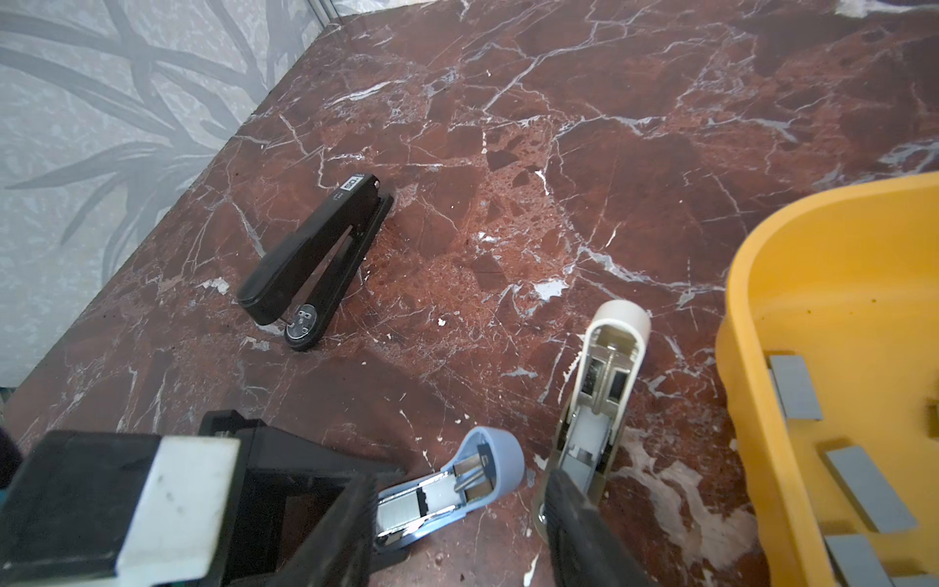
Suppose a light puff of air blows the black stapler @ (x=314, y=259) slightly toward the camera's right. Do the black stapler @ (x=314, y=259) and the beige stapler @ (x=604, y=375) end up further apart or closer together?
A) further apart
B) closer together
Answer: B
If only the left half of the picture were blacked out, would the yellow tray @ (x=741, y=326) be mostly blacked out too?
A) no
B) yes
Answer: A
Suppose wrapping paper unrolled sideways across the frame reached the beige stapler @ (x=604, y=375) first and the black stapler @ (x=314, y=259) second. Which edge, left or right, did it start at?
A) right
B) left
Answer: A
Would `dist(the beige stapler @ (x=604, y=375)) < dist(the black stapler @ (x=314, y=259))` evaluate to true, with dist measured from the camera?
A) yes
B) no
Answer: A
When painting this scene from back to front, would the beige stapler @ (x=604, y=375) be painted after the black stapler @ (x=314, y=259)?
A) yes
B) no
Answer: A
